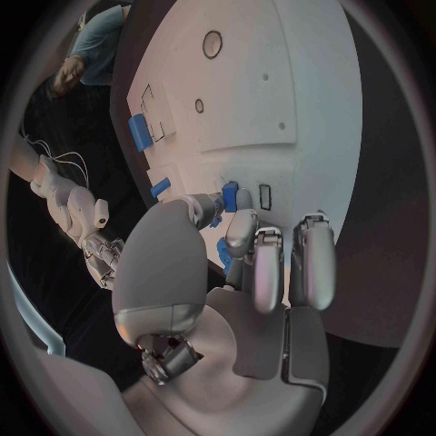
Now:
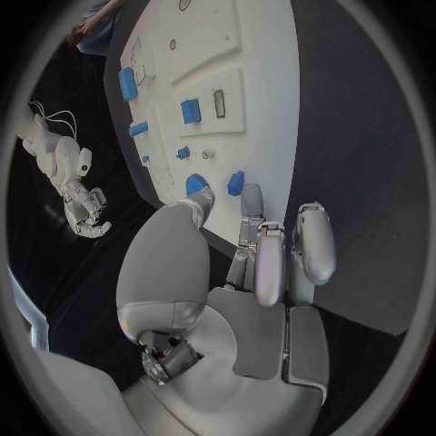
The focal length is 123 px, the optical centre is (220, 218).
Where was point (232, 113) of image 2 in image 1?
[279, 211]
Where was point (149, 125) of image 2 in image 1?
[171, 182]
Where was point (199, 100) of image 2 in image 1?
[239, 184]
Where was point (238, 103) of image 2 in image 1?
[287, 203]
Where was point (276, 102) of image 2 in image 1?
[325, 209]
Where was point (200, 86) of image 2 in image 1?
[241, 170]
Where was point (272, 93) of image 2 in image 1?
[323, 200]
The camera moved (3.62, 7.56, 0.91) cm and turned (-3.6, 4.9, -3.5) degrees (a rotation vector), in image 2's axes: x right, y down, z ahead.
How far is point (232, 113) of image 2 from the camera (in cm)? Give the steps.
Same point in image 1: (279, 211)
Lens distortion: too large to triangulate
Estimated depth: about 10.8 cm
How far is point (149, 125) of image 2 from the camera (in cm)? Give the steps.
Same point in image 1: (171, 182)
Lens distortion: too large to triangulate
Estimated depth: about 19.4 cm
